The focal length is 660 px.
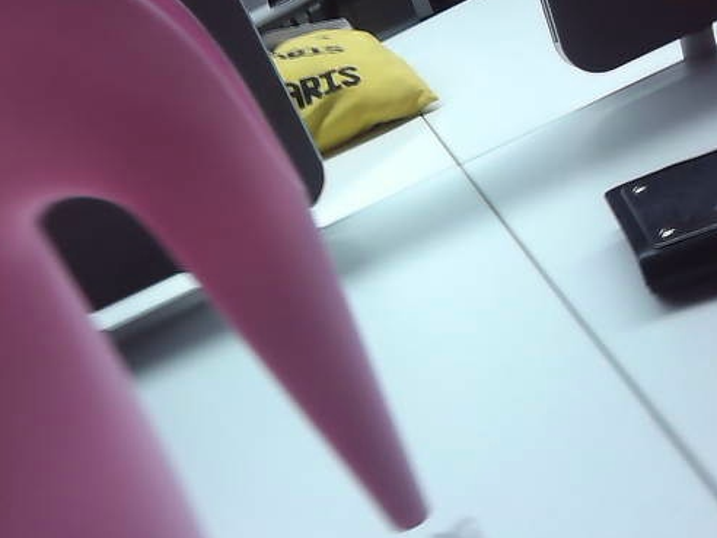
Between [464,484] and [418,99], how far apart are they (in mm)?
539

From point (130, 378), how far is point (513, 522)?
13.21 inches

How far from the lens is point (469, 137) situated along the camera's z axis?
59.5cm

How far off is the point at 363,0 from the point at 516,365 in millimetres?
4107

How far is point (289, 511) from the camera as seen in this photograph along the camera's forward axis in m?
0.286

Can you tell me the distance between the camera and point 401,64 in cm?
75.4

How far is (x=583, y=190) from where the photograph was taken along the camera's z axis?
41.5 cm

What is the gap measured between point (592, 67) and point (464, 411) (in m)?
0.333

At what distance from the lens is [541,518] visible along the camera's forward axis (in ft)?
0.738

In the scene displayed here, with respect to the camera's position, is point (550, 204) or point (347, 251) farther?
point (347, 251)

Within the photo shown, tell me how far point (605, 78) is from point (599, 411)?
39.9cm

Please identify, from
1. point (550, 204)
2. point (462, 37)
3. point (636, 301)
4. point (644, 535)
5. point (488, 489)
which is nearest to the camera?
point (644, 535)

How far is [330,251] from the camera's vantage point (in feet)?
1.698

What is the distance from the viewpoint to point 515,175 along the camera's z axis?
1.577ft

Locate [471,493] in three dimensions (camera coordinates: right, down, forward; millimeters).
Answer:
(43, 85, 248)

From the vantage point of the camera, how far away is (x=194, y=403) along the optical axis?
40.6cm

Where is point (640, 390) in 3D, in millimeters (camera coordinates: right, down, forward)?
(109, 47, 255)

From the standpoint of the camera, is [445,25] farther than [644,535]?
Yes

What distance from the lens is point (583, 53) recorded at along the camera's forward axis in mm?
502

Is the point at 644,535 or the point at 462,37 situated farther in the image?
the point at 462,37

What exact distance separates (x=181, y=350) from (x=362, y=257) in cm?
14.8

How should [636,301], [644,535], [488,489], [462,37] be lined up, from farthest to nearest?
[462,37] > [636,301] > [488,489] > [644,535]

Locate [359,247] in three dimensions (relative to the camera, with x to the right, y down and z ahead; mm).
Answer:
(1, -16, 497)
